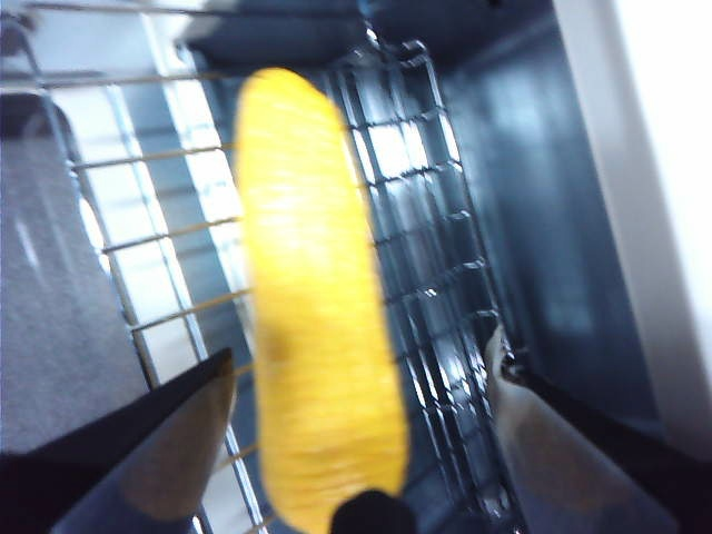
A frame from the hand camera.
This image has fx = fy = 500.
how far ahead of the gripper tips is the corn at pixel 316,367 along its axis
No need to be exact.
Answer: Close to 1 cm.
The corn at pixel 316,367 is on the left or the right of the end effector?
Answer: From what I can see, left.
